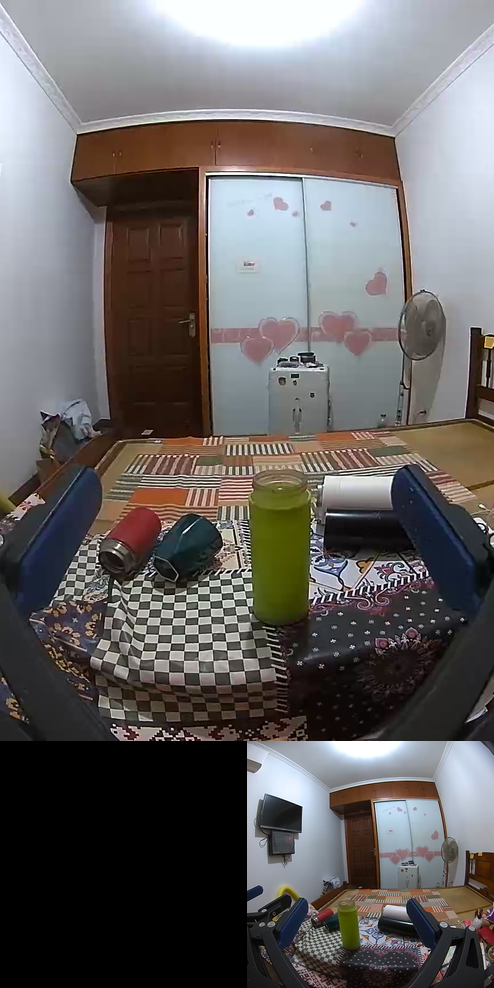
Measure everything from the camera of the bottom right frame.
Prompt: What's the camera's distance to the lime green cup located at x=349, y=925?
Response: I'd estimate 32.1 cm.

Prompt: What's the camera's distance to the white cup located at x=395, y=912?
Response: I'd estimate 47.5 cm.

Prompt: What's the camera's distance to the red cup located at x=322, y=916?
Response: I'd estimate 49.0 cm.

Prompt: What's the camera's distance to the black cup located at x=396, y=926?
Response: I'd estimate 40.5 cm.

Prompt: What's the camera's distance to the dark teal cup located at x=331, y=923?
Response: I'd estimate 43.8 cm.

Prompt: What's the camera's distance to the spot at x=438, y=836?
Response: I'd estimate 213.4 cm.

